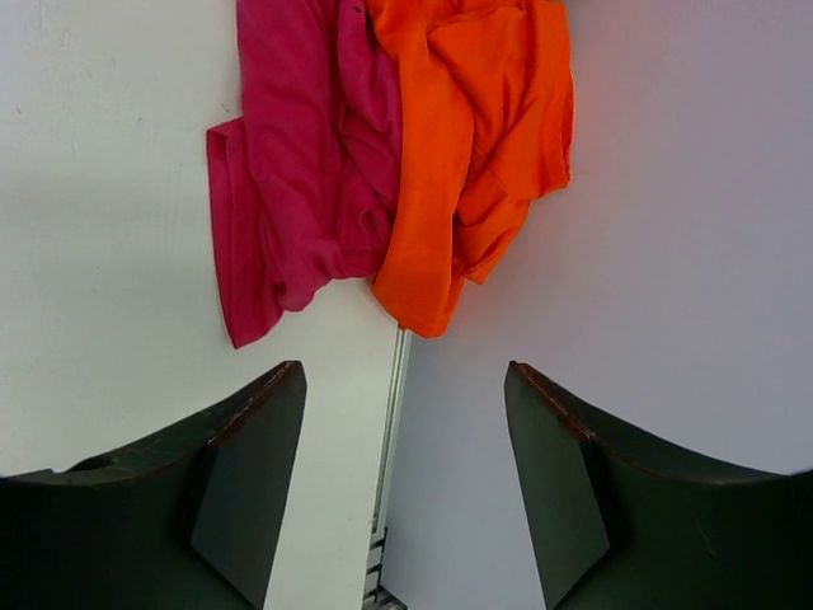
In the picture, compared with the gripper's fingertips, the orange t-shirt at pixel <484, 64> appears higher.
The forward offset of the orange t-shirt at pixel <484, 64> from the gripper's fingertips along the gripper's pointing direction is 27.8 centimetres.
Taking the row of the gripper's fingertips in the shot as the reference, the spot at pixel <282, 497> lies below it.
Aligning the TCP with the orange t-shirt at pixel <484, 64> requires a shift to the right.
